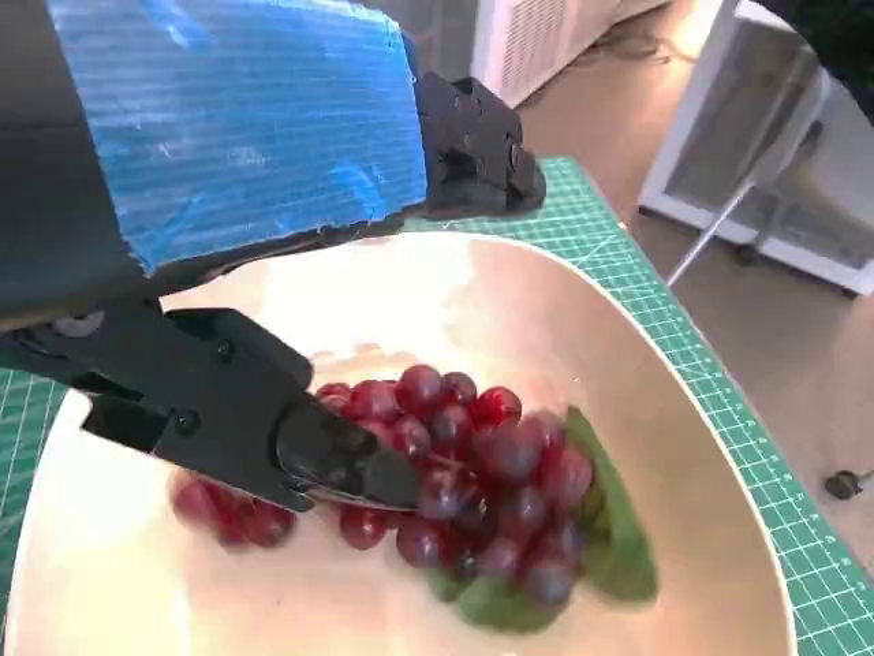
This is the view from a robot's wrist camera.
Input: If the camera pans right, does the plate seen at (114,580) leave the frame later or earlier than whatever is at the centre right now?
Output: earlier
Input: For a narrow frame that holds only half the photo, right or left, which half should go in so the part of the plate seen at (114,580) is included?
Output: left
